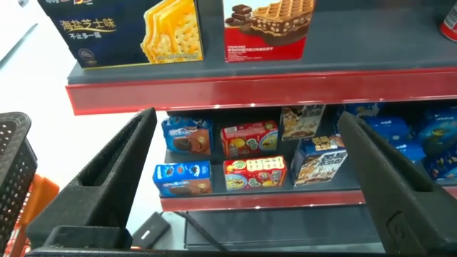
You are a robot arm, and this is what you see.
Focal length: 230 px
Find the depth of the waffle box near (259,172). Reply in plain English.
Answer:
The waffle box near (259,172) sits about 21.9 in away.
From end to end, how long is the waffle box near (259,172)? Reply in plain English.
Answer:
It's about 5.8 in long.
